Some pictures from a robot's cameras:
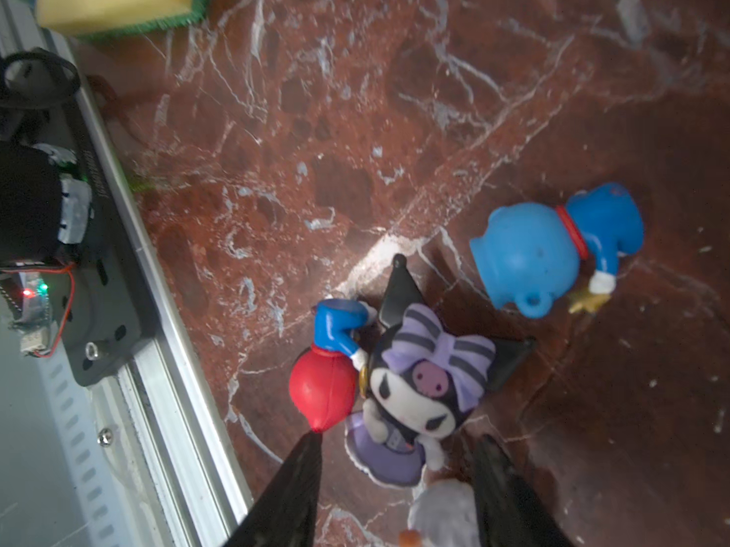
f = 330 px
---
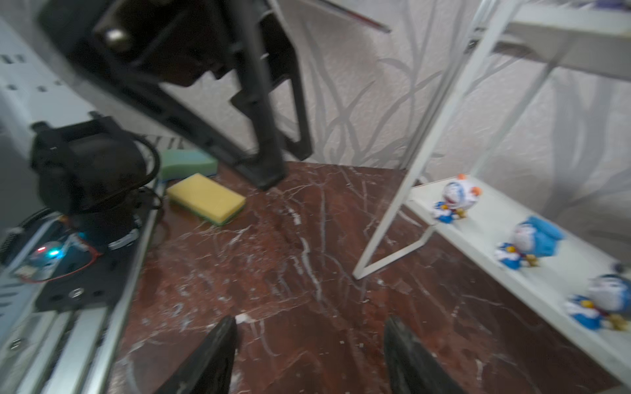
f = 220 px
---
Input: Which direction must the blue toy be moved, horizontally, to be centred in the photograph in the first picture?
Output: left
